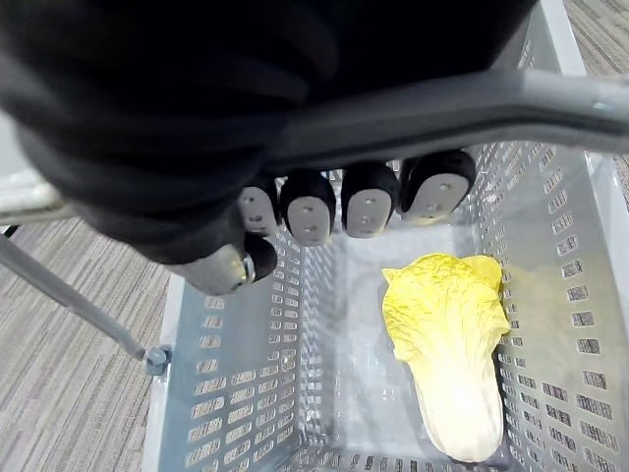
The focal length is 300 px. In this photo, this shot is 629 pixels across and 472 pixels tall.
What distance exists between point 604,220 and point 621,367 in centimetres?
5.8

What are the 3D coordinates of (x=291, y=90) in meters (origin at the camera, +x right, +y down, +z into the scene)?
(-0.003, -0.029, 0.055)

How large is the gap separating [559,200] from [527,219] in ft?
0.161

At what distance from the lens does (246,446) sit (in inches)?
9.28

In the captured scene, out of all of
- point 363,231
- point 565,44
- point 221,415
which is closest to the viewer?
point 363,231

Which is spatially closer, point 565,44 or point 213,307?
point 565,44

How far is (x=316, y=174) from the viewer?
8.0 cm

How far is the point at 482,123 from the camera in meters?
0.061

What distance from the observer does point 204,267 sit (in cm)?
8.1

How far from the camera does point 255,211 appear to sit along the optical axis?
9.1 centimetres

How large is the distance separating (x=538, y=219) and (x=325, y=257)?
23.3cm

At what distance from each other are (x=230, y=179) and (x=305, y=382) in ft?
1.077

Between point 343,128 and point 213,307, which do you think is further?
point 213,307

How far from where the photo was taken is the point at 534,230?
19.0 centimetres

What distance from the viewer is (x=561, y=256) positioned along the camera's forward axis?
0.156 metres

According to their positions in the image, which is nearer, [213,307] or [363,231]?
[363,231]

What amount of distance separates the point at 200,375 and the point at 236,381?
4.5 cm

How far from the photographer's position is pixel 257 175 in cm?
7.7

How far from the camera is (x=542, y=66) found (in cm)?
16.1

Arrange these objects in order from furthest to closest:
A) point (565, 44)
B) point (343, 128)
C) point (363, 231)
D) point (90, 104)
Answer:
point (565, 44)
point (363, 231)
point (343, 128)
point (90, 104)

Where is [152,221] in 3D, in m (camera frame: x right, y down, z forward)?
(-0.032, -0.005, 0.061)

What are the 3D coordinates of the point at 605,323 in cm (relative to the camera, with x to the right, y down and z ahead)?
(12.3, 3.1, 12.1)

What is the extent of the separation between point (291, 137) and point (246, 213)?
0.032 m
